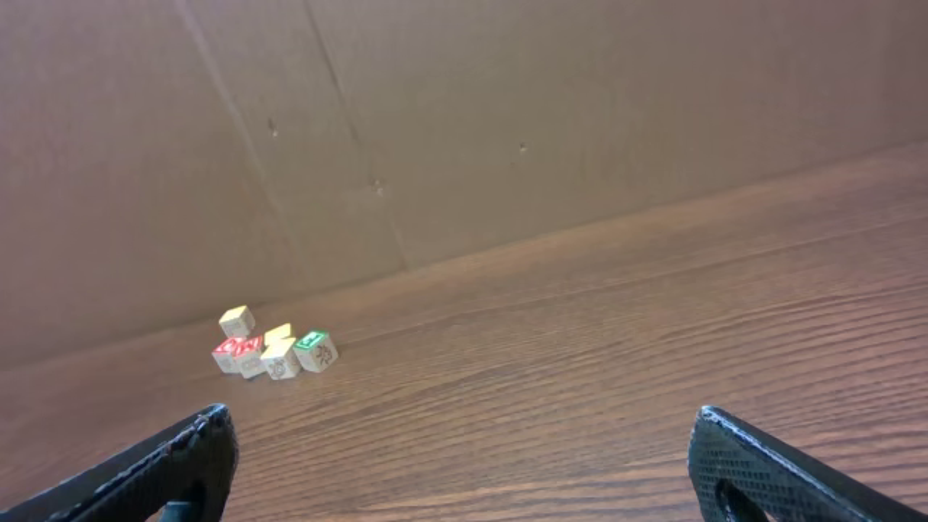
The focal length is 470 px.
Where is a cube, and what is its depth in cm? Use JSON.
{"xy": [279, 360], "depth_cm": 48.7}
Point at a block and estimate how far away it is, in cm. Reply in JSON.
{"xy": [316, 354], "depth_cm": 48.2}
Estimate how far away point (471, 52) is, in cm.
54.3
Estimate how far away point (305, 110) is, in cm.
58.1
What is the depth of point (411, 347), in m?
0.481
